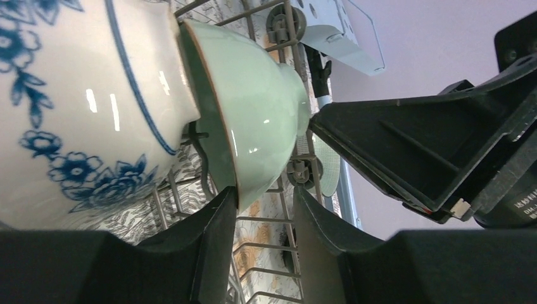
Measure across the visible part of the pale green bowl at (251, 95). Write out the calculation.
True size ≈ 8.6 cm
Opposite edges: (236, 33), (267, 189)
Size in the image = √((267 - 236)² + (189 - 33)²) = 159 px
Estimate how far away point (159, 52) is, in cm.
9.3
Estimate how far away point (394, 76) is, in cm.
57.8
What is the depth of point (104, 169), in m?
0.08
